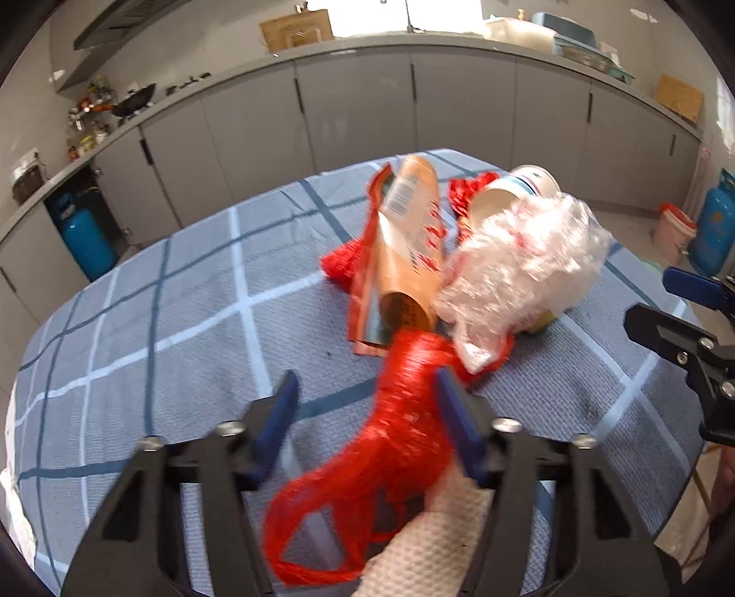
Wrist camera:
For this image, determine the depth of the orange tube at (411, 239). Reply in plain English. The camera sees the orange tube at (411, 239) at a depth of 6.9 inches.
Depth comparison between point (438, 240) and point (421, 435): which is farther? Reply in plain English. Given point (438, 240) and point (421, 435), the farther one from the lens is point (438, 240).
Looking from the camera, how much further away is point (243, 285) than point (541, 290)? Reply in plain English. The camera's distance to point (243, 285) is greater than its distance to point (541, 290) by 5.2 inches.
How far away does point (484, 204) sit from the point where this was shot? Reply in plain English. The depth at point (484, 204) is 7.3 inches.
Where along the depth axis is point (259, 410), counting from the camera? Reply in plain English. The camera is separated from point (259, 410) by 3.2 inches.
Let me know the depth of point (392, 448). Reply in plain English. By my estimate, point (392, 448) is 4.0 inches from the camera.
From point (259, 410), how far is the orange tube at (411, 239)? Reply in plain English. Taking depth into account, point (259, 410) and the orange tube at (411, 239) are 5.3 inches apart.
